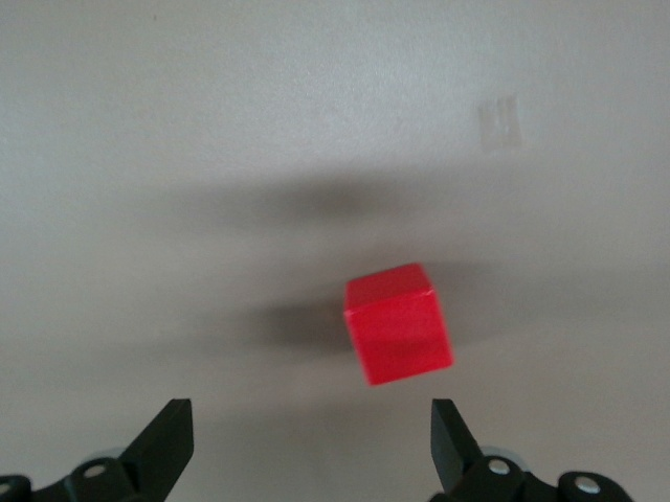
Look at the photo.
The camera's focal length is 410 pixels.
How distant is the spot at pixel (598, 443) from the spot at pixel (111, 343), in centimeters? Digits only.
34.5
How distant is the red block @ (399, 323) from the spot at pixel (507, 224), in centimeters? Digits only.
9.4
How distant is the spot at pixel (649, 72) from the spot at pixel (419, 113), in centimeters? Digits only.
12.6
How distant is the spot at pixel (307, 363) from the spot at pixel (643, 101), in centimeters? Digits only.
25.2
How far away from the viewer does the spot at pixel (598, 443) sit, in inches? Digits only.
11.2
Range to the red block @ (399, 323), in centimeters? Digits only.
21.4
